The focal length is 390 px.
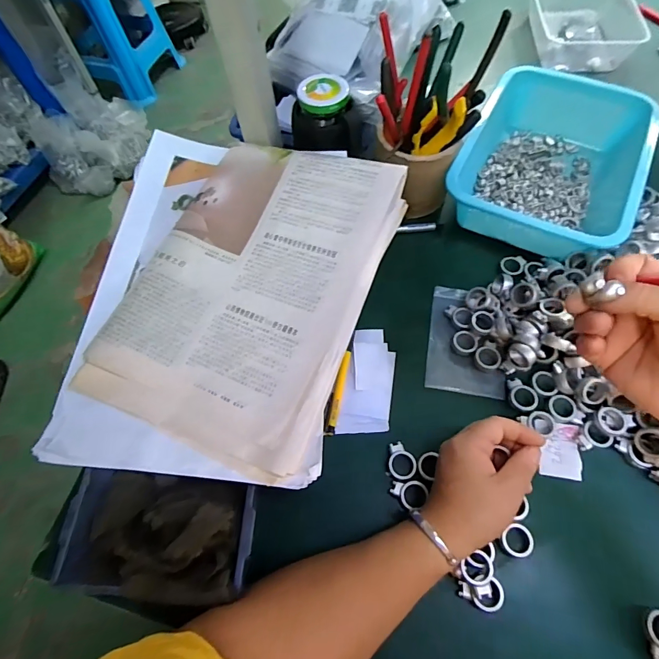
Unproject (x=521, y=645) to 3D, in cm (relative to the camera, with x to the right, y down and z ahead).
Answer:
(15.0, 24.7, 30.8)

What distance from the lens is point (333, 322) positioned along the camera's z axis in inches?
12.48

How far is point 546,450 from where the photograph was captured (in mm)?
374

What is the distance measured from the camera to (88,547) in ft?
1.064

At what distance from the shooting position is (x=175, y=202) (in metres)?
0.393

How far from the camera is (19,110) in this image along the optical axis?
4.334 ft

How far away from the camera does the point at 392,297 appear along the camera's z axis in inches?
17.93

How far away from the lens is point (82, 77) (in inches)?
54.29

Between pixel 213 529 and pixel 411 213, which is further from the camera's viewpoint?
pixel 411 213

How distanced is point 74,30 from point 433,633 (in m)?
2.385

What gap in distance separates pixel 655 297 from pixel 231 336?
0.958 ft

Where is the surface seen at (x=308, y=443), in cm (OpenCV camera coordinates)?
(-1.6, 8.4, 28.9)

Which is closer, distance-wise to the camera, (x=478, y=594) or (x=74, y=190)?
(x=478, y=594)

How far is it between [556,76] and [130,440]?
0.652 m

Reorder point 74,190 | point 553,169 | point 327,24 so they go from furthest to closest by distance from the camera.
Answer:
point 74,190
point 553,169
point 327,24

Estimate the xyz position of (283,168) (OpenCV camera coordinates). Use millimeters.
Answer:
(-44, -155, 379)

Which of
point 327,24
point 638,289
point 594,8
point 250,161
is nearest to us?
point 638,289

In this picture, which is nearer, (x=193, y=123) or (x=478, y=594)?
(x=478, y=594)

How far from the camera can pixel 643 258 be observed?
267 mm

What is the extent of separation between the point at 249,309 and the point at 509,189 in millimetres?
382

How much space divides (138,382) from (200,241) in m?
0.137

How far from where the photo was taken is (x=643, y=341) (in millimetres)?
263

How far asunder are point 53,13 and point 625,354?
1.728m
